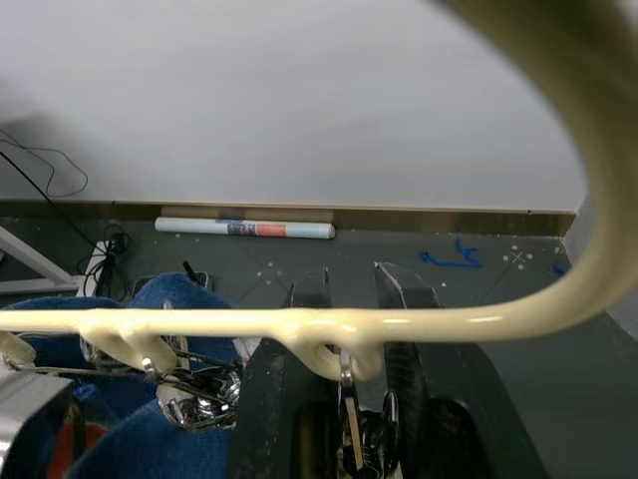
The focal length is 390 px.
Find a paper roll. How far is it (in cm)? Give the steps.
Position in the image: (243, 228)
Endpoints: (154, 225), (335, 231)
Apparent size = √((335 − 154)² + (231 − 225)²) = 181 px
Physical size ≈ 61.0 cm
Depth = focal length × physical size ÷ apparent size = 390 × 61.0 ÷ 181 = 131.4 cm
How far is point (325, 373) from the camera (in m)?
0.065
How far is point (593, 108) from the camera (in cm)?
8.6
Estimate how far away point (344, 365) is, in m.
0.066
